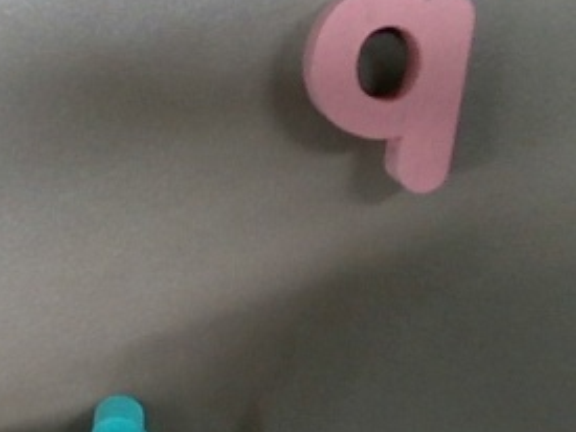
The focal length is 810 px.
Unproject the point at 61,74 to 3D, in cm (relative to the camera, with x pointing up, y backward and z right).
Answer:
(2.4, -13.3, -3.8)

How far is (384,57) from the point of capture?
14.0 centimetres

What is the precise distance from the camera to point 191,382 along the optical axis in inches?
5.95

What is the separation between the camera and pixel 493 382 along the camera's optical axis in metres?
0.161

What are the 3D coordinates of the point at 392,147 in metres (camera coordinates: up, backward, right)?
(0.011, -0.140, 0.017)

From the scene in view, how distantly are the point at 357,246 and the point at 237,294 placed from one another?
0.023 meters

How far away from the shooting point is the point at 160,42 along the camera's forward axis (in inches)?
5.27

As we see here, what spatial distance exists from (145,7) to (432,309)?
0.075 m

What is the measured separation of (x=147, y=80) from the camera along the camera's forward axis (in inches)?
5.32

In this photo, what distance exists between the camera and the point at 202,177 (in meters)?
0.141

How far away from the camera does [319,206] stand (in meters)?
0.146

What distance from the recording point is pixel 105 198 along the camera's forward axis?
0.139 m

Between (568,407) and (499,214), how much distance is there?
4.1cm

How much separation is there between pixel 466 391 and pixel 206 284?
0.175 feet

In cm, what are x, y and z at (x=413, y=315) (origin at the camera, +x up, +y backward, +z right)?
(-1.8, -15.5, 2.2)

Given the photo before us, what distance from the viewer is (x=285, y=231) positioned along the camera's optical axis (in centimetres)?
14.6

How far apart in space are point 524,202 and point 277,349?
5.1 centimetres
